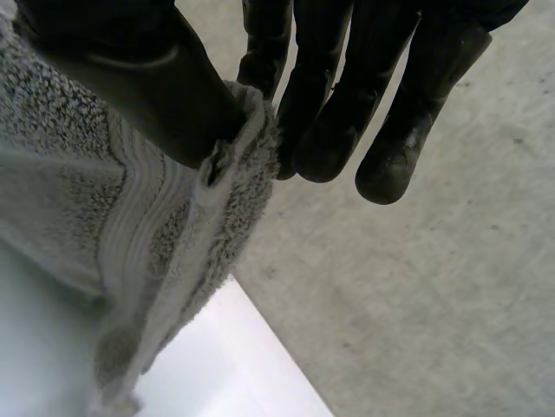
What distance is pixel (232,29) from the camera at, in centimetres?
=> around 74.6 centimetres
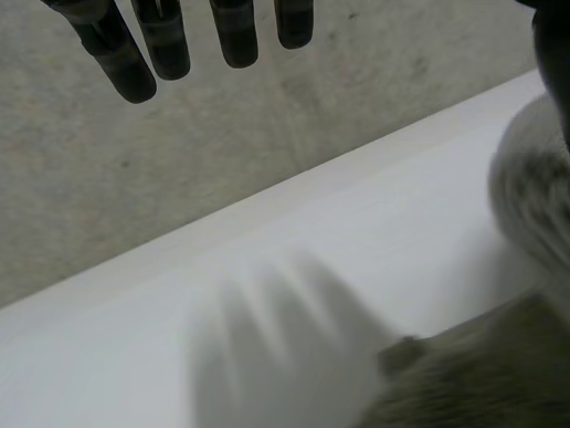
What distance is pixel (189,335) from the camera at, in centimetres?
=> around 29.0 centimetres
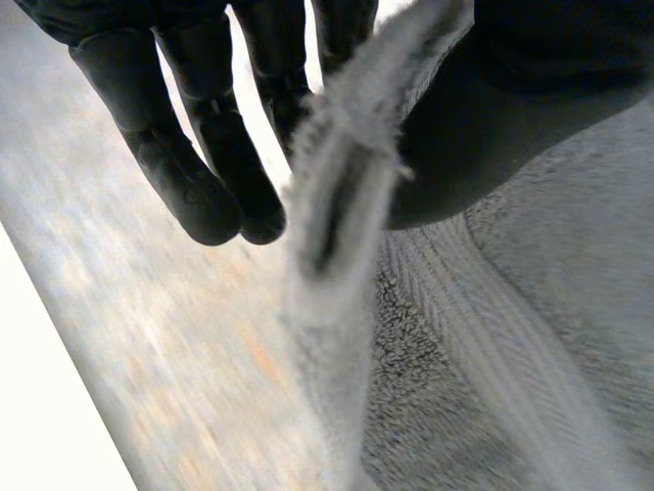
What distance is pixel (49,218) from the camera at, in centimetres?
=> around 66.5 centimetres
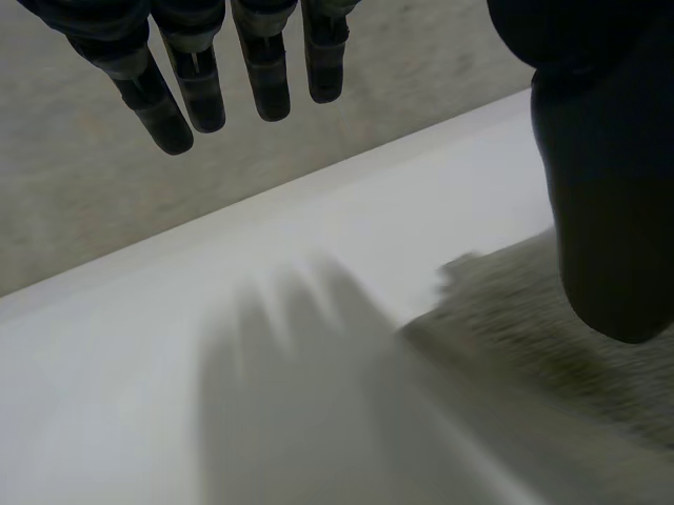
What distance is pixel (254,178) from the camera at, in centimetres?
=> around 58.2 centimetres
